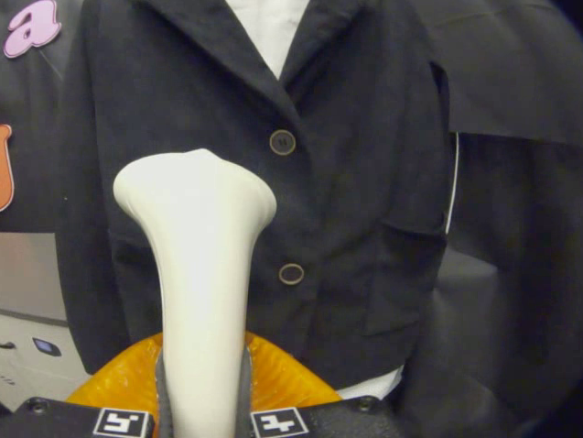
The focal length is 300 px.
[INFO] shallower of the garment steamer near <199, 247> and the white shirt near <269, 9>: garment steamer
[INFO] the dark buttoned jacket near <347, 111> compared to the spot at pixel <295, 385>, nearer: spot at pixel <295, 385>
[INFO] the spot at pixel <284, 406> depth from viewpoint (centimeters): 8.0
[INFO] camera range to the spot at pixel <369, 42> (centimeters): 24.8
[INFO] camera depth of the spot at pixel <341, 363> (centimeters): 31.8
